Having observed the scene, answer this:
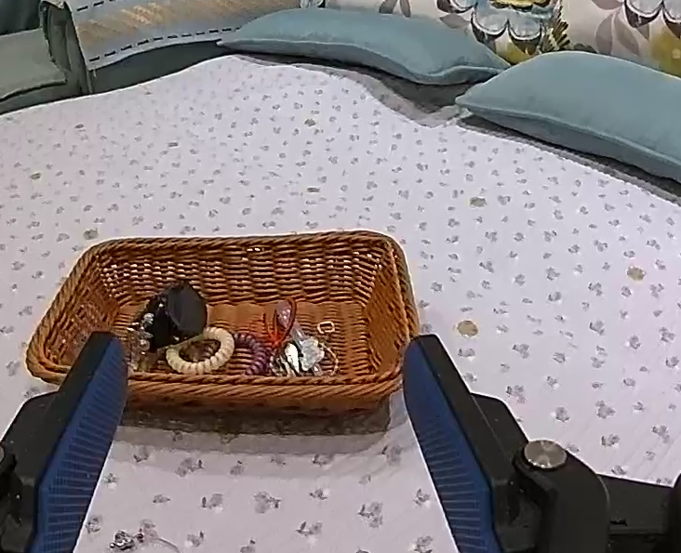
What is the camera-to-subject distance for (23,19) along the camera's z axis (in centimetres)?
195.2

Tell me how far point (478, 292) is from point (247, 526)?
0.324 meters

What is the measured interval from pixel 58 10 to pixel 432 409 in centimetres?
155.6

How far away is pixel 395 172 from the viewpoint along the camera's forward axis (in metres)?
0.785

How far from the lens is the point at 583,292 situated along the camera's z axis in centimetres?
55.0

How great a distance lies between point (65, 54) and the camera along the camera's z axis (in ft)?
4.508

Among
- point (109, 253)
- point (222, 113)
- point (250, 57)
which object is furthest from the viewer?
point (250, 57)

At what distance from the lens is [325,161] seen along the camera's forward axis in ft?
2.699

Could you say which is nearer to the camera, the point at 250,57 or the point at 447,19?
the point at 447,19

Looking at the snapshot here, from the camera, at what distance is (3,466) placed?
71mm

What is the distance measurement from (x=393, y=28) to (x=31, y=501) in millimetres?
1031

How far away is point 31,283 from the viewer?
544mm

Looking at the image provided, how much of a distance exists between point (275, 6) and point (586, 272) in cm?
115.2

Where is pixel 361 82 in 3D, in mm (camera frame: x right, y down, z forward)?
(43, -352, 1001)

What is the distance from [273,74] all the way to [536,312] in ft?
2.607

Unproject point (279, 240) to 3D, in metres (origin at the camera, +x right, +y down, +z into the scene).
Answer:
(-0.055, -0.033, 0.517)

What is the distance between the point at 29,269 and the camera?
0.563m

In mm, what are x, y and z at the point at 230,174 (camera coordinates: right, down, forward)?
(-153, -141, 774)

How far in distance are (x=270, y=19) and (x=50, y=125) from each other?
56.4 centimetres

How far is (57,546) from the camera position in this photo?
7.0 cm

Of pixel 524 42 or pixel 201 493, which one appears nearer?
pixel 201 493

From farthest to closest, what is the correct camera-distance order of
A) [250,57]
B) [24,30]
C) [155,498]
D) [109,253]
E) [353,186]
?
1. [24,30]
2. [250,57]
3. [353,186]
4. [109,253]
5. [155,498]

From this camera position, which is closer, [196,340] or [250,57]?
[196,340]
